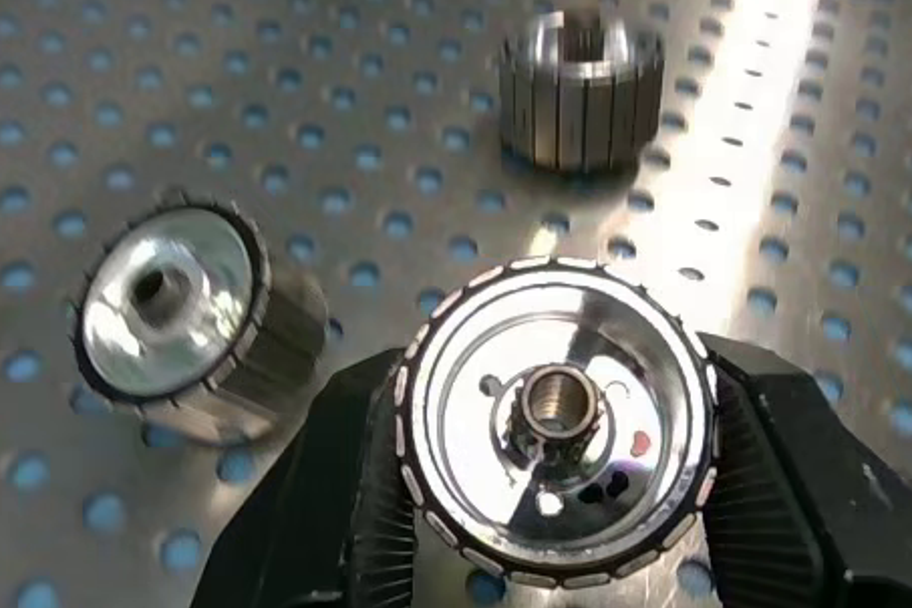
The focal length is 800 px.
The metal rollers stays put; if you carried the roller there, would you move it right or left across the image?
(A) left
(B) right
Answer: B
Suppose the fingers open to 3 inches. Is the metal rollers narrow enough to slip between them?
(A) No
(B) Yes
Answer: B
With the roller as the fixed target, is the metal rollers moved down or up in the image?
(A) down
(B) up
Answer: B
